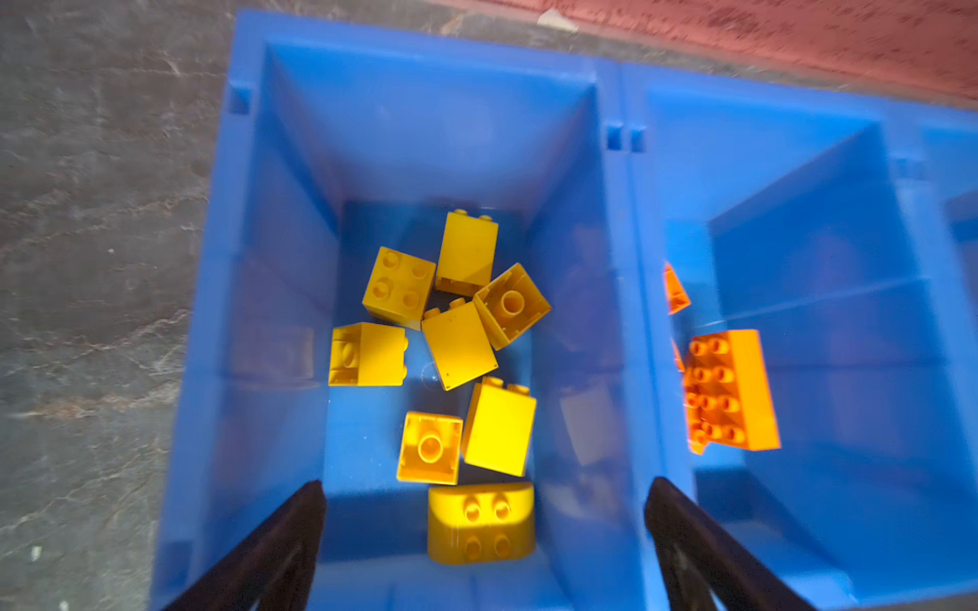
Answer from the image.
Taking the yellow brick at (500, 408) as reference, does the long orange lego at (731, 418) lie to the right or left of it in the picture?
Right.
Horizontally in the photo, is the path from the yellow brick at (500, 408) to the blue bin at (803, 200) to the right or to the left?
Right.
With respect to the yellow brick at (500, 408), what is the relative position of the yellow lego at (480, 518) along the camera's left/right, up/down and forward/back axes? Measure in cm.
Left by 1.1 centimetres, then down by 5.5 centimetres, then back by 0.3 centimetres.
